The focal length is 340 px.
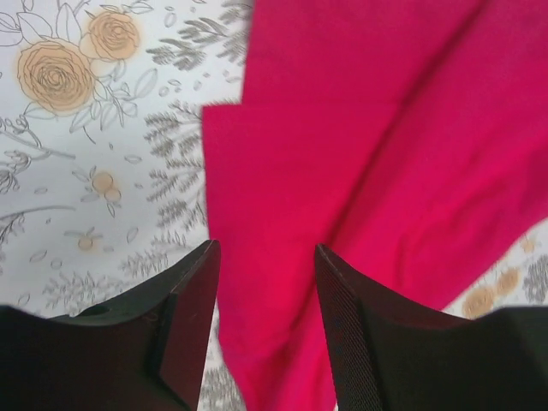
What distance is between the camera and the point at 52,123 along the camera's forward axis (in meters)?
0.20

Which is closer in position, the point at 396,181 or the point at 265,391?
the point at 396,181

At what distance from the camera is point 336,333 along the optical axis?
0.10 meters

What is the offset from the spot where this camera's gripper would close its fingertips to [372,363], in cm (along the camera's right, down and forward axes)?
(2.2, 1.2, -8.5)

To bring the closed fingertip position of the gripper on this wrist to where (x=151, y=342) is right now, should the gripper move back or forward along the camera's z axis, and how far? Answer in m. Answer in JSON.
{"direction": "back", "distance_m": 0.082}

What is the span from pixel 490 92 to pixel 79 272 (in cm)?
33.7

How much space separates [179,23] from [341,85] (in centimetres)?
11.5

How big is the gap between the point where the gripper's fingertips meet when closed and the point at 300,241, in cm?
11.6

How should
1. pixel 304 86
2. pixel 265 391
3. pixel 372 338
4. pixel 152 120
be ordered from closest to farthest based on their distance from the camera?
pixel 372 338 → pixel 152 120 → pixel 304 86 → pixel 265 391

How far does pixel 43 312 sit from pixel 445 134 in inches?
12.58

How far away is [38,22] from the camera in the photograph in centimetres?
18.4

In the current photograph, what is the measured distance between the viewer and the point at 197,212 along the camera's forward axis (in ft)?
0.77

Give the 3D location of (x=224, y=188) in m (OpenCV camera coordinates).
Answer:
(-0.030, -0.014, 0.236)

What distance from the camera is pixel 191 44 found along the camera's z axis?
0.683 feet

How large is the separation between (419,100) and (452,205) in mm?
96

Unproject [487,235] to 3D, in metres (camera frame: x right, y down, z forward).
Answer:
(0.196, 0.023, 0.296)

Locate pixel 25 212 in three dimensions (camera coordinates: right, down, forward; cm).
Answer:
(-14.9, 0.3, 20.5)

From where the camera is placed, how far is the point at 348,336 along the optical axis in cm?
8.3

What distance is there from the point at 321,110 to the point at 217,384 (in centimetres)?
23.2

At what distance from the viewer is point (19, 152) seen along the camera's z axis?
7.72 inches

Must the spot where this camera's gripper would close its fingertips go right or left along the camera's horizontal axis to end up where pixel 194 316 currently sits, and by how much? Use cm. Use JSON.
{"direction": "left", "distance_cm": 2.1}

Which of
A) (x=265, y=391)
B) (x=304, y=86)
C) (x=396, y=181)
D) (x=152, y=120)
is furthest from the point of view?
(x=265, y=391)

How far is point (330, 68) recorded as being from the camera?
0.23 meters

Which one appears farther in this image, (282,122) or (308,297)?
(308,297)

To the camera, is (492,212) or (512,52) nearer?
(512,52)

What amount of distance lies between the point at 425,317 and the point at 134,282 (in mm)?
210

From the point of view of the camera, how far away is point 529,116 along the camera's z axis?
0.29 meters
